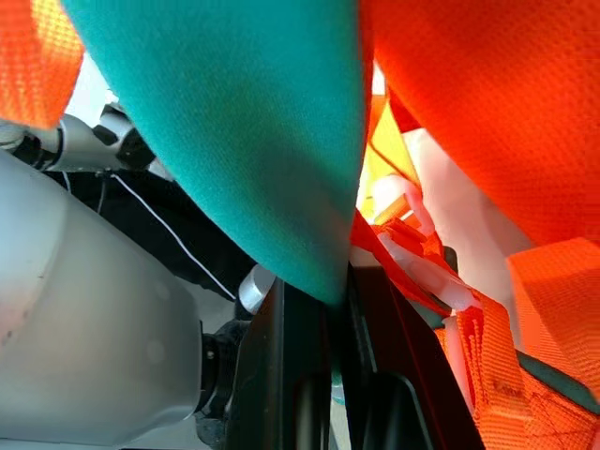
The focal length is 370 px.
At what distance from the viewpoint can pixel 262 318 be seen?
0.213 feet

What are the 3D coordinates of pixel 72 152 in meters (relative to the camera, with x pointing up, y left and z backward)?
(0.074, 0.226, -0.373)

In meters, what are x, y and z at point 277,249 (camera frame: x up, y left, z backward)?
(-0.004, 0.003, -0.065)

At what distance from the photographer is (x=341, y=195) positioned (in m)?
0.071

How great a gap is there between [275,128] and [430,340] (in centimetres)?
4.6

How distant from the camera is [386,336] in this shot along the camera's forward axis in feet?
0.205

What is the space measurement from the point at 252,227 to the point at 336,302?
0.070 ft

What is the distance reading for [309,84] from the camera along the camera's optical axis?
62mm

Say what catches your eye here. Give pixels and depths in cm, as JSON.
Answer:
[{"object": "teal strap", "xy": [244, 121], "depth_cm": 5.9}]

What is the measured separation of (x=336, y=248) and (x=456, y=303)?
0.063 m

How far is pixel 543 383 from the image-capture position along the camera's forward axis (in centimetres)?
10.8

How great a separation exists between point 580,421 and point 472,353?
0.037 m

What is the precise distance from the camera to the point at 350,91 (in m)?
0.066

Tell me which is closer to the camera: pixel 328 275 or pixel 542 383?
pixel 328 275

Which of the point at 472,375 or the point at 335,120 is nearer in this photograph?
the point at 335,120

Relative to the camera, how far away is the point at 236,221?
0.062 metres

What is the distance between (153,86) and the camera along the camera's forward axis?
0.179ft
